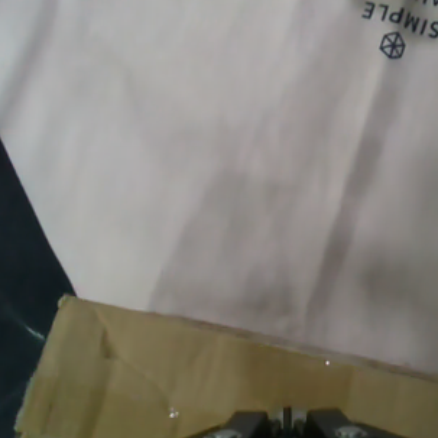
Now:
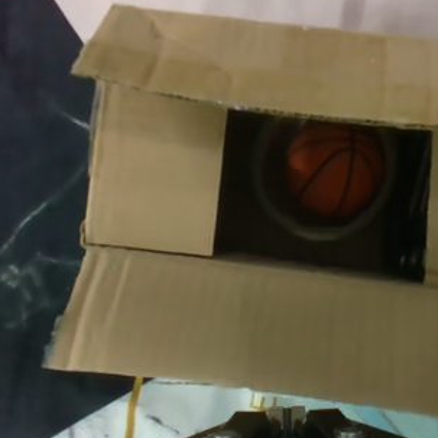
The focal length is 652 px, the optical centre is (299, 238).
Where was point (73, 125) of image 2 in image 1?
[26, 332]
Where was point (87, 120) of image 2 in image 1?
[41, 331]
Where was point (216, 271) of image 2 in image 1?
out of view
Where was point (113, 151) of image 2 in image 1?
out of view
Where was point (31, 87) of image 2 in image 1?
out of view
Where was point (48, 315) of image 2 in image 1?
out of view
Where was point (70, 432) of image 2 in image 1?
out of view
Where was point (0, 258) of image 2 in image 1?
out of view
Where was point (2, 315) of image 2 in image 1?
out of view
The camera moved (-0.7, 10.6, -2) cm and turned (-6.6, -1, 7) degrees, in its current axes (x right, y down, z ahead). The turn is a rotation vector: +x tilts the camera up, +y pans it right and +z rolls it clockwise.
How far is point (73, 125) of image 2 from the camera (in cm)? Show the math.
Same point in image 1: (26, 332)
Lens distortion: small
With the camera's turn undone = (26, 332) rotated by (6.6, 1, -7) degrees = (51, 287)
Shift in y = 287 − 125 = 162 px
Pixels from centre = 287 − 238 = 49 px
Depth = (focal length × move down − pixels from centre × move ahead) ÷ shift = (652 × 10.6 − 49 × (-2)) ÷ 162 = (6911.2 − (-98)) ÷ 162 = 7009.2 ÷ 162 = 43.3 cm
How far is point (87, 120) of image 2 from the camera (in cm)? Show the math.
Same point in image 1: (41, 331)
Lens distortion: small
With the camera's turn undone = (41, 331) rotated by (6.6, 1, -7) degrees = (66, 284)
Shift in y = 284 − 120 = 164 px
Pixels from centre = 284 − 238 = 46 px
Depth = (focal length × move down − pixels from centre × move ahead) ÷ shift = (652 × 10.6 − 46 × (-2)) ÷ 164 = (6911.2 − (-92)) ÷ 164 = 7003.2 ÷ 164 = 42.7 cm
